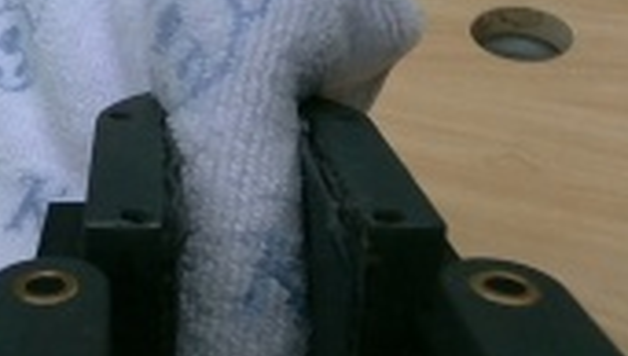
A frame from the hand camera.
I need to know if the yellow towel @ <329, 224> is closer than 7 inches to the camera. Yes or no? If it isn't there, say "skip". skip
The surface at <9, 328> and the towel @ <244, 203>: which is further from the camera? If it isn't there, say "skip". towel @ <244, 203>
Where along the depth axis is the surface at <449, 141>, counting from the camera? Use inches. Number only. 14.9
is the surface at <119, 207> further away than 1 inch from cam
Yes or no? yes
